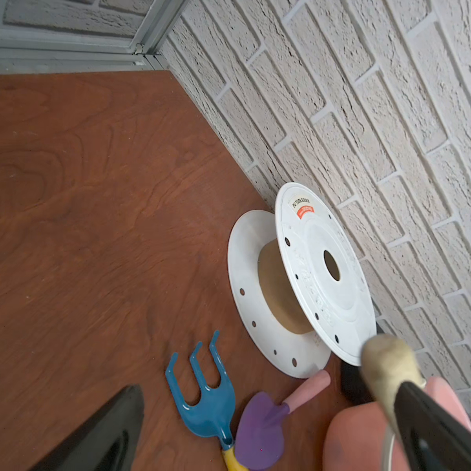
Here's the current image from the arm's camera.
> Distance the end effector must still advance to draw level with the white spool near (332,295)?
That'd be 0.265 meters.
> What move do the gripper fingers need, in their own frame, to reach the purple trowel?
The fingertips need to go 0.013 meters left, 0.247 meters down and 0.112 meters forward.
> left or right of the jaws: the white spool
Should be right.
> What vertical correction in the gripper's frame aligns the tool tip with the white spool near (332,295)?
In the gripper's frame, the vertical correction needed to align with the white spool near (332,295) is 0.163 meters down.
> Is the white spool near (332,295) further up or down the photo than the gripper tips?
In the photo, the white spool near (332,295) appears further up.
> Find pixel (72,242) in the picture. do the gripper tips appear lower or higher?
In the picture, the gripper tips appear lower than pixel (72,242).
